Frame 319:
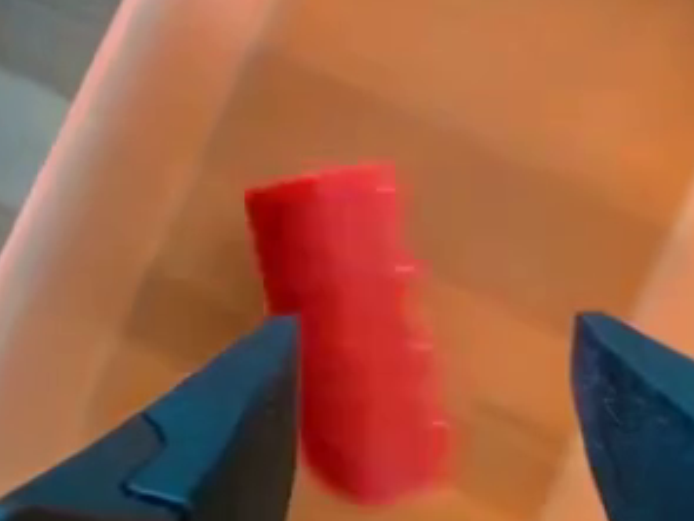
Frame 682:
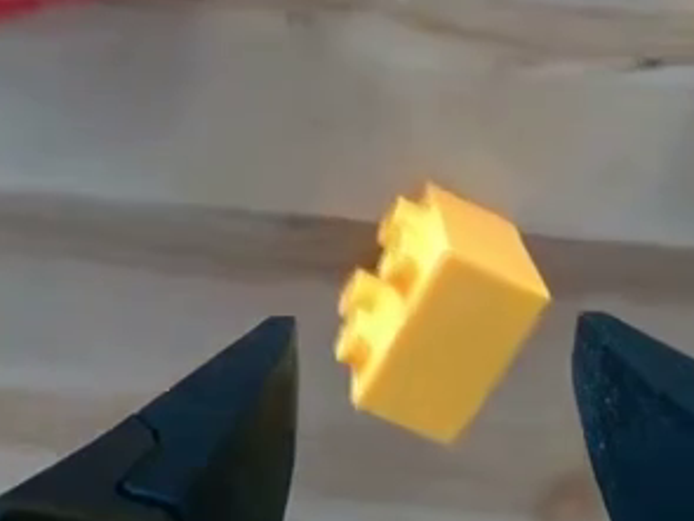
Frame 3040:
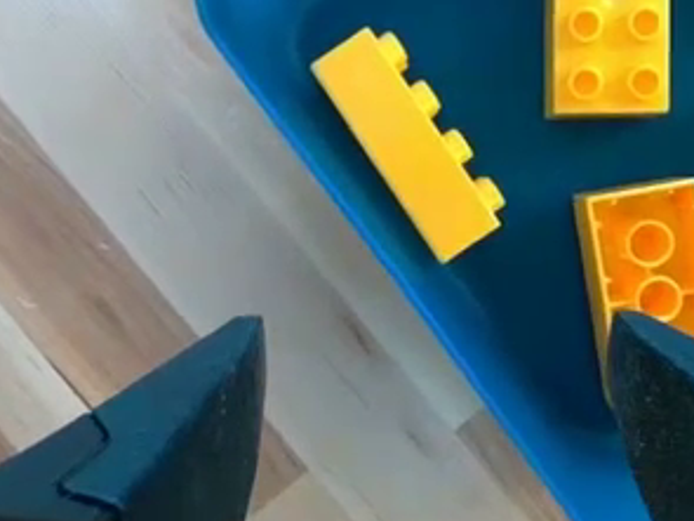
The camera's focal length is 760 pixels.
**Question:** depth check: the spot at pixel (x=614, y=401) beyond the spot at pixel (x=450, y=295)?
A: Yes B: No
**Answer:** B

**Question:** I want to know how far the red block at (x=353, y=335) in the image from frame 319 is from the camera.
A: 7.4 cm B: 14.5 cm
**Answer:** B

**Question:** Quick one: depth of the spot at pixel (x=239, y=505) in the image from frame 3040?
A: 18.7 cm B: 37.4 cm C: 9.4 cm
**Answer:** C

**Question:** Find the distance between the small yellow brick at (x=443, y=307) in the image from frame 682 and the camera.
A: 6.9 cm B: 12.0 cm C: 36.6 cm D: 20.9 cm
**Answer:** B

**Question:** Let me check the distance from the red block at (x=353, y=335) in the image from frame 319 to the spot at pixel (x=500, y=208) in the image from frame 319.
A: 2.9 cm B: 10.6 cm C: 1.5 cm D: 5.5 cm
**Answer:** D

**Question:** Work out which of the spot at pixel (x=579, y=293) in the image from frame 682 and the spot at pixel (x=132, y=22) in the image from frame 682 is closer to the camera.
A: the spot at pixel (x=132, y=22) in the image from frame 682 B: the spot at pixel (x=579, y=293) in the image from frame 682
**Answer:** A

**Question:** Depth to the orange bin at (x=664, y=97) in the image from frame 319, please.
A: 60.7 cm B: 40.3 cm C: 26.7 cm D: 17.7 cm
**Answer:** D

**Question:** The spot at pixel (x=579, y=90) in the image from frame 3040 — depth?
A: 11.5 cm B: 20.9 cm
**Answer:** B

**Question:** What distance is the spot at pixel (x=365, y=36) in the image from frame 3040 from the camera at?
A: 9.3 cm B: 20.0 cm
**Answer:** B

